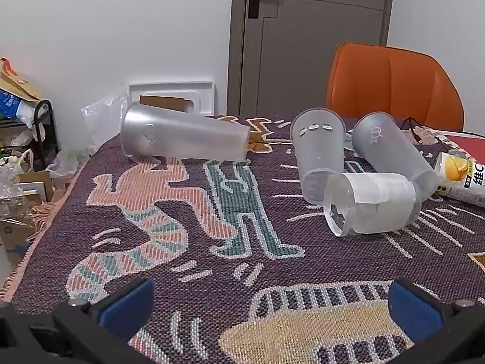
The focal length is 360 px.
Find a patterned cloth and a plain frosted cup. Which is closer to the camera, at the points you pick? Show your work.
Patterned cloth: at (258, 290), depth ≈ 31.1 cm
Plain frosted cup: at (151, 131), depth ≈ 48.5 cm
Depths: 31.1 < 48.5
Closer: patterned cloth
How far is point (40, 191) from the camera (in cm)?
118.2
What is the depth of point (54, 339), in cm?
7.7
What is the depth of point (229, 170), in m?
0.499
